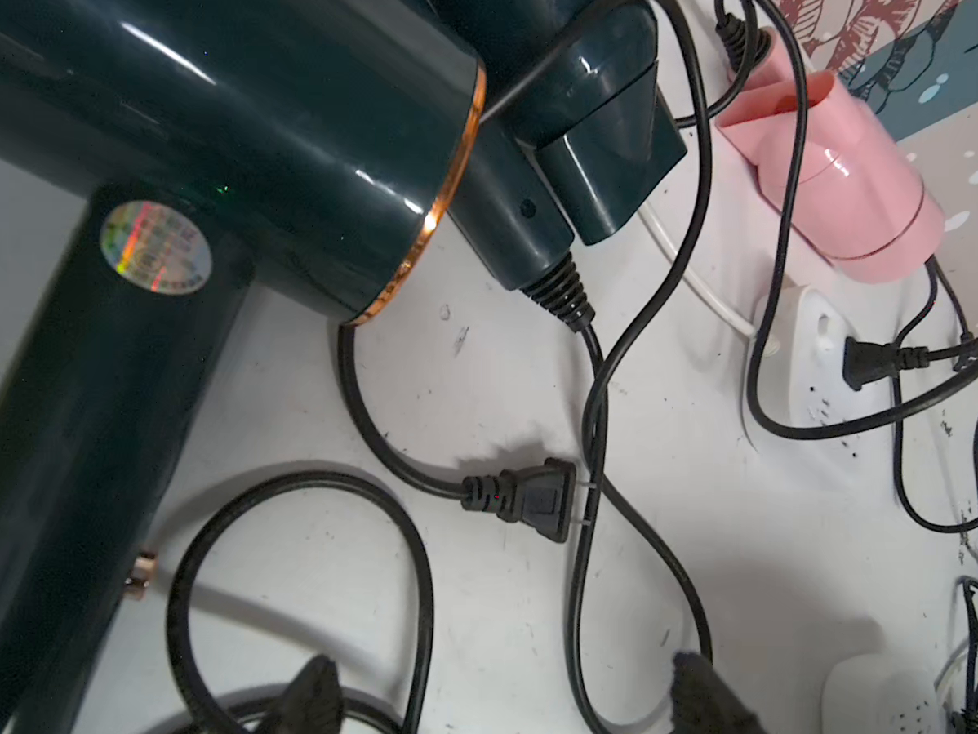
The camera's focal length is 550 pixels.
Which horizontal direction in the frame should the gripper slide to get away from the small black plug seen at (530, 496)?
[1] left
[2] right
[1] left
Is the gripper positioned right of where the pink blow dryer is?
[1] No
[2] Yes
[1] No
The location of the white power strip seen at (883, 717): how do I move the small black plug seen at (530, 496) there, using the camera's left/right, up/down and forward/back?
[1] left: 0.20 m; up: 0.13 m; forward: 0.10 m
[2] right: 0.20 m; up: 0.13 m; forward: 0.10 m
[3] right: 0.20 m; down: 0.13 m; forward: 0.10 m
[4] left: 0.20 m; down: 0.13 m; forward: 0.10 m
[3] right: 0.20 m; down: 0.13 m; forward: 0.10 m
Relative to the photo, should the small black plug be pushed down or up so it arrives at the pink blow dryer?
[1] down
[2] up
[2] up
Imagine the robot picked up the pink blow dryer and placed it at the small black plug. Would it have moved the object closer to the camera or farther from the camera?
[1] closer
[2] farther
[1] closer
